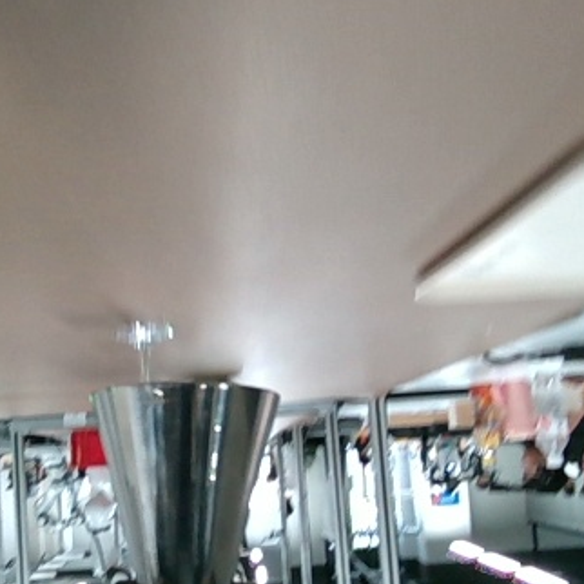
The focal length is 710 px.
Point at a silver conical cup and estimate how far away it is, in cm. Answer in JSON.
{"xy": [184, 443], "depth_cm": 13.8}
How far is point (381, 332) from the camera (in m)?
0.885
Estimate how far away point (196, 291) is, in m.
0.589
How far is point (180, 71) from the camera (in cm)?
25.1
